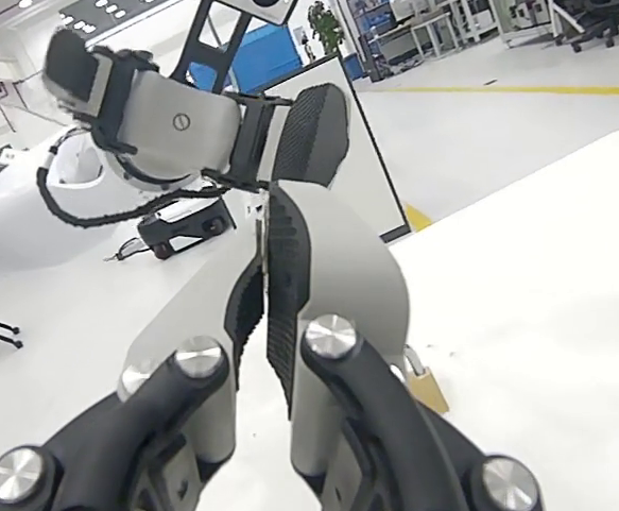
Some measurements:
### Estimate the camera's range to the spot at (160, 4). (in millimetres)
6314

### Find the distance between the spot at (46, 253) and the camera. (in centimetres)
42.3

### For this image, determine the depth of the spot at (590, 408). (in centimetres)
32.5

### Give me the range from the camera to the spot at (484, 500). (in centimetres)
7.9

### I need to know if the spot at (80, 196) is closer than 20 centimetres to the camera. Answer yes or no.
No

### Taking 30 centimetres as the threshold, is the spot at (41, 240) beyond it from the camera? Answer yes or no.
Yes

